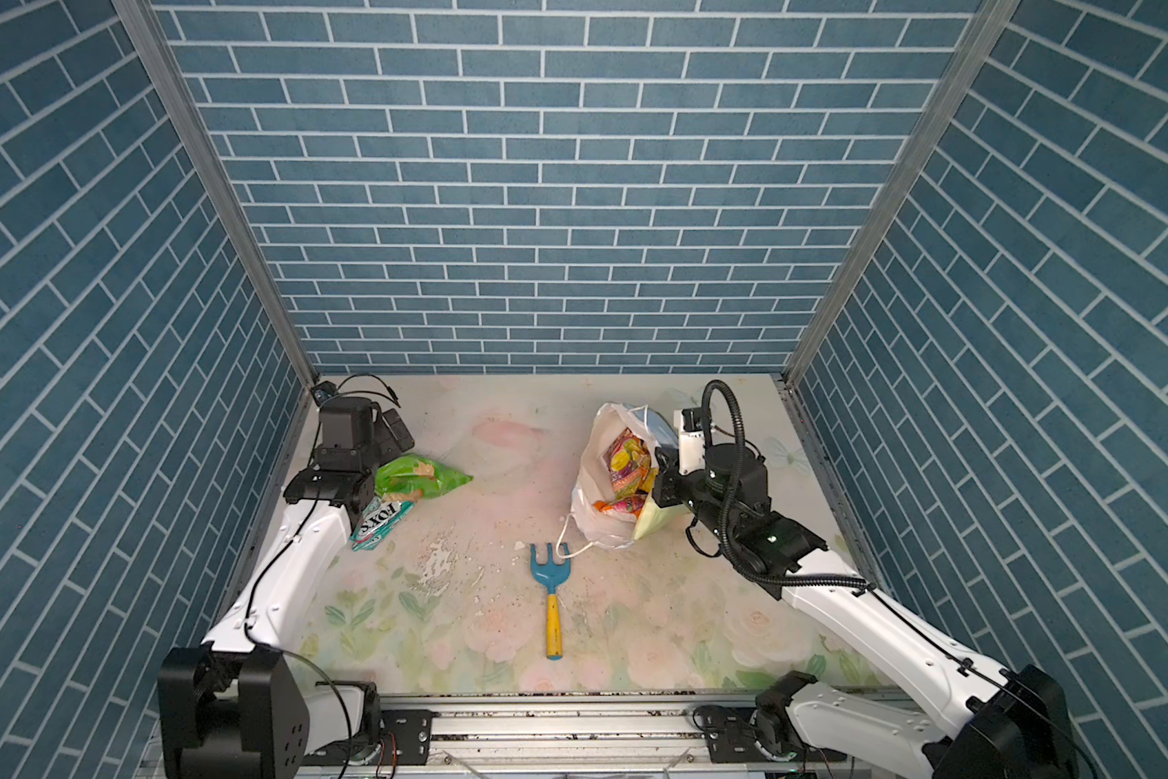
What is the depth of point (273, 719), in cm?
40.5
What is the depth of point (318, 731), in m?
0.55
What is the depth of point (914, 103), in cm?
83.2
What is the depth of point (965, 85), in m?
0.78
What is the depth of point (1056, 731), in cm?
41.1
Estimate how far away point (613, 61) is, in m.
0.78
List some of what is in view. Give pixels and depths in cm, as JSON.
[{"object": "blue yellow toy rake", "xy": [552, 573], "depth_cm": 90.3}]
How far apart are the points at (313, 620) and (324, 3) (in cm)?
95.4
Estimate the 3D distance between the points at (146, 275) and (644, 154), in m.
0.82
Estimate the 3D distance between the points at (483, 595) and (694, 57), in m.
0.93
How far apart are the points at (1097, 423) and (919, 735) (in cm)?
42.9
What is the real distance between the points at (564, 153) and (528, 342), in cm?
43.3
